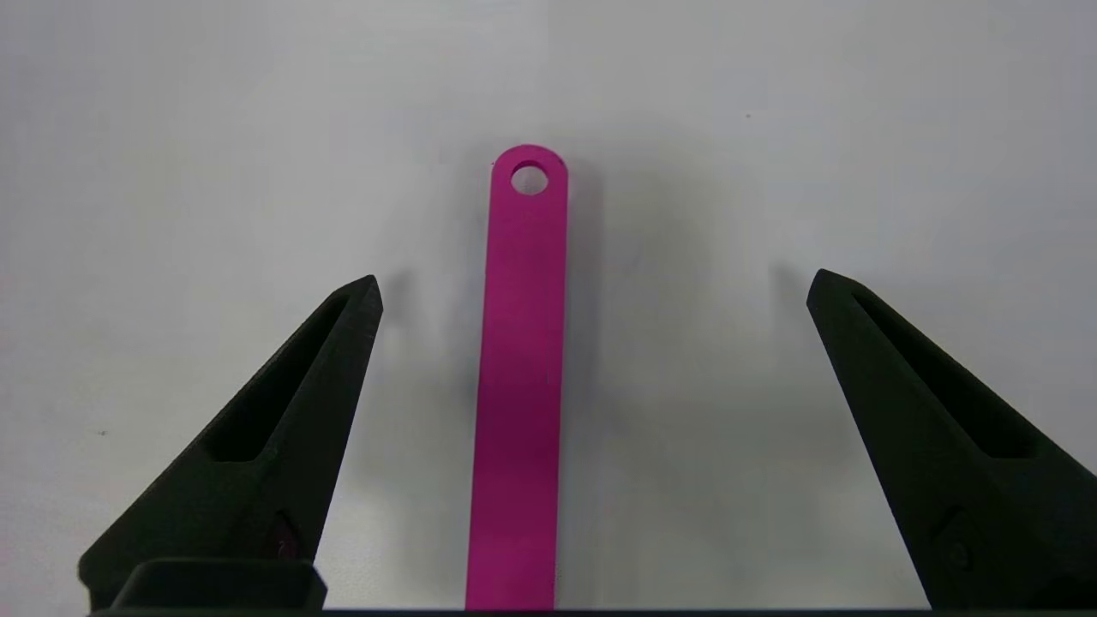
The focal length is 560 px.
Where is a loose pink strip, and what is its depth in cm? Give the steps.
Location: (522, 378)
Edges: (478, 376), (561, 379)
Size in pixels = sqrt((561 - 478)^2 + (379 - 376)^2) = 83 px
Physical size: about 2.0 cm
Depth = focal length * physical size / size in pixels = 560 * 2.0 / 83 = 13.5 cm
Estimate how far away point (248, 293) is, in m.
0.148
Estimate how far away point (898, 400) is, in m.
0.094
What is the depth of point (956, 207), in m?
0.165
